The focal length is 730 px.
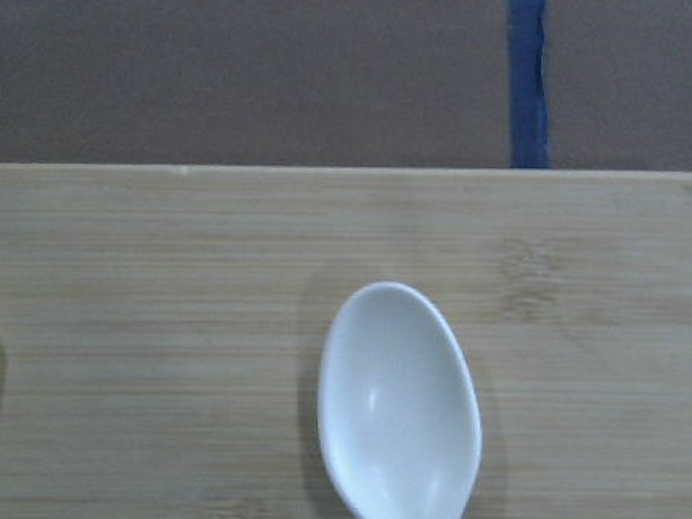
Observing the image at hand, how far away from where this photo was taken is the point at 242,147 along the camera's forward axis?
0.183m

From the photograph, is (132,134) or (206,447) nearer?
(206,447)

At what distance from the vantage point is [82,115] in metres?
0.185

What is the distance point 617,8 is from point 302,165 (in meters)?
0.089

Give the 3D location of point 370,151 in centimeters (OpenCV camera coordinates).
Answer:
(0.6, -2.7, 18.3)

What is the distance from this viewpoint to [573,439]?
0.160 metres

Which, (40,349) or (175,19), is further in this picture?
(175,19)

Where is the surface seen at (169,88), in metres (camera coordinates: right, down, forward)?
(-0.044, -0.042, 0.185)

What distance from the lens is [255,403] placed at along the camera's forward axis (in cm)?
16.3

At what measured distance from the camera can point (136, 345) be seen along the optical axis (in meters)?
0.165

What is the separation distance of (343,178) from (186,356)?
2.10 inches

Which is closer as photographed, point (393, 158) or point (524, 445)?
point (524, 445)

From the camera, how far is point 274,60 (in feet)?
0.609

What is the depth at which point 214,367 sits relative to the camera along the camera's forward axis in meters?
0.164

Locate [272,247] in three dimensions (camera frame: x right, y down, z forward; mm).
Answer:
(-16, -3, 166)

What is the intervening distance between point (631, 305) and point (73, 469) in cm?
13.0

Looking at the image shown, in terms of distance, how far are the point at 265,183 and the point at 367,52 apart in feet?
0.149

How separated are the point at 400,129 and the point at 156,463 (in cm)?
9.7

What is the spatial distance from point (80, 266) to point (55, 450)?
1.61 inches

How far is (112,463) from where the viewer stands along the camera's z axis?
6.40 inches

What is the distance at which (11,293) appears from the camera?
16.6cm
